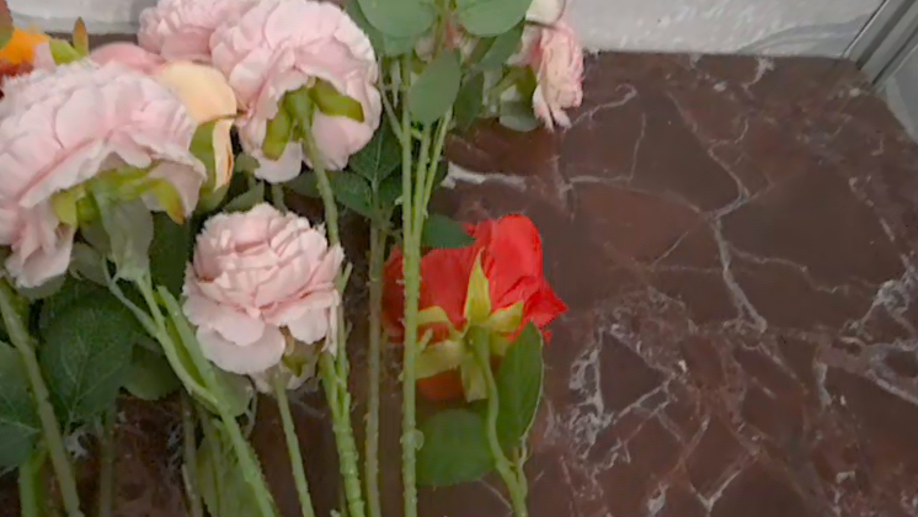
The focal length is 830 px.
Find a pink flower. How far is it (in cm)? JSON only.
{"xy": [265, 272], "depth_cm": 30.1}
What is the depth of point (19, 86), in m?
0.26
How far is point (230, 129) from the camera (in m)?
0.36
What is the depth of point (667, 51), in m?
0.62
